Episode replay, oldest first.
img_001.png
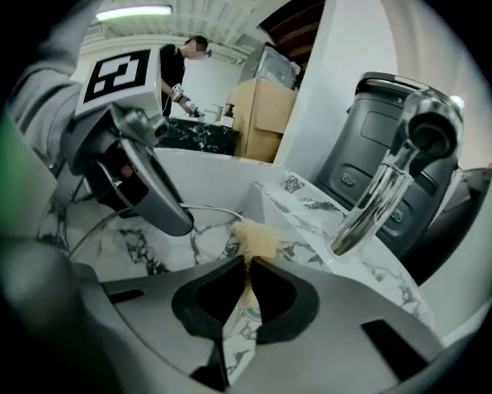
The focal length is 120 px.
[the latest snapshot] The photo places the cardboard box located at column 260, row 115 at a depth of 56.9 cm.
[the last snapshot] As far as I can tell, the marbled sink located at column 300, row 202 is 24.3 cm from the camera.
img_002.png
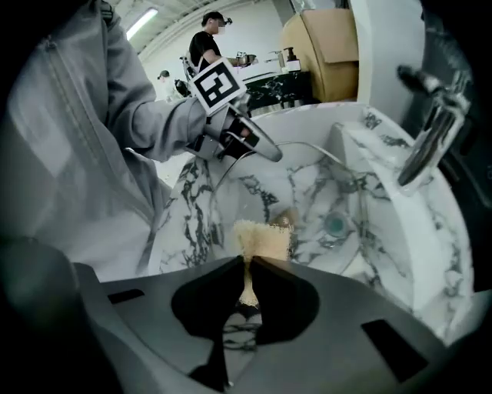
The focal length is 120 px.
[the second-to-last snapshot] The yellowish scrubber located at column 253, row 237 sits 11.5 cm from the camera.
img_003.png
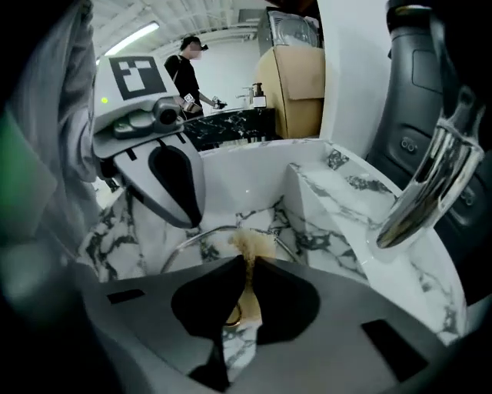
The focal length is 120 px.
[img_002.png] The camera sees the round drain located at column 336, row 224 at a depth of 23.4 cm.
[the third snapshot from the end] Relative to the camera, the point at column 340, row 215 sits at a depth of 17.2 cm.
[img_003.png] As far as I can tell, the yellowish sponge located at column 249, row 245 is 11.6 cm from the camera.
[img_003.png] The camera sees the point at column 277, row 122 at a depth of 61.3 cm.
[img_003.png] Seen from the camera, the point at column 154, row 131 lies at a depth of 9.8 cm.
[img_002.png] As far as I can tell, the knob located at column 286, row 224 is 27.8 cm from the camera.
